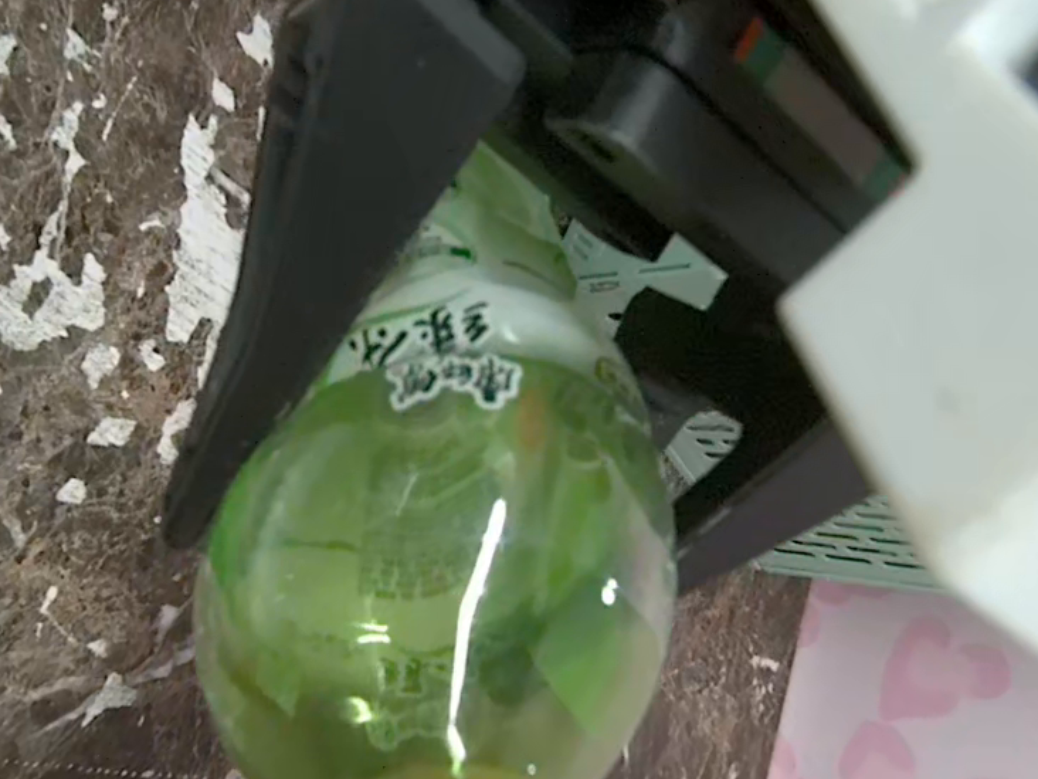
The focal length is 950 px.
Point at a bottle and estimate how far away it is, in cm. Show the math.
Position in the image: (437, 582)
Edge pixels: (197, 620), (655, 682)
Size in the image = √((655 − 197)² + (682 − 620)²) = 462 px
True size ≈ 5.6 cm
Distance from the camera = focal length × true size / size in the image = 950 × 5.6 / 462 = 11.5 cm
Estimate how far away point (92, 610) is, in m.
0.294
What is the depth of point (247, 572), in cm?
11.2
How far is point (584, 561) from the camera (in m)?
0.110
